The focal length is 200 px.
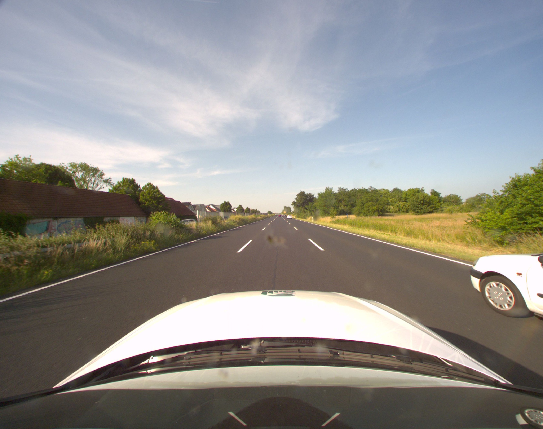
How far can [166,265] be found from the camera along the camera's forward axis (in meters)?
6.36

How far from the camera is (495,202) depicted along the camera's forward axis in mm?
12158

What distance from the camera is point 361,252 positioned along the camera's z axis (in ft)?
25.8

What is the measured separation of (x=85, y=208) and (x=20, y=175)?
3122 centimetres

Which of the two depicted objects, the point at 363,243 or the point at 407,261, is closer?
the point at 407,261

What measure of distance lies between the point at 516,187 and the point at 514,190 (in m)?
0.50

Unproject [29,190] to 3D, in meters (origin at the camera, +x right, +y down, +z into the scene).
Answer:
(-27.17, -2.50, 22.44)

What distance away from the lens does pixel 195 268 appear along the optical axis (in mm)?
5997

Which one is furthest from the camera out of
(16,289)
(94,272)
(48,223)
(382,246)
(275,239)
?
(48,223)

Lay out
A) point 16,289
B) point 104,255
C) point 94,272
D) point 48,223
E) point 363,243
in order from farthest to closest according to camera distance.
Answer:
1. point 48,223
2. point 363,243
3. point 104,255
4. point 94,272
5. point 16,289

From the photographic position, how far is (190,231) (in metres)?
14.9

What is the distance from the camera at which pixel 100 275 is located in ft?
17.7

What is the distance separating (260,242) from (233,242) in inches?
63.2

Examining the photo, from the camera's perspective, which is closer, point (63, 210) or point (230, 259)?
point (230, 259)

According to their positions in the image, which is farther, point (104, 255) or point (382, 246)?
point (382, 246)

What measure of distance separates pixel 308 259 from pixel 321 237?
6753mm

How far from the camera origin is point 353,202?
79973 millimetres

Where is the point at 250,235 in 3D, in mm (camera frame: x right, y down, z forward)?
(-1844, 1644, 14886)

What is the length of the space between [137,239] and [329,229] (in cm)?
1529

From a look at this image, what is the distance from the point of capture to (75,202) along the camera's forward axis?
26.6m

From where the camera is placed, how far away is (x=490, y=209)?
12.2 meters

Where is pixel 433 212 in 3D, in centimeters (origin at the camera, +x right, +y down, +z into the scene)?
(4170, -27, 5340)

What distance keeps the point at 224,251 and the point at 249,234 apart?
7.75 meters
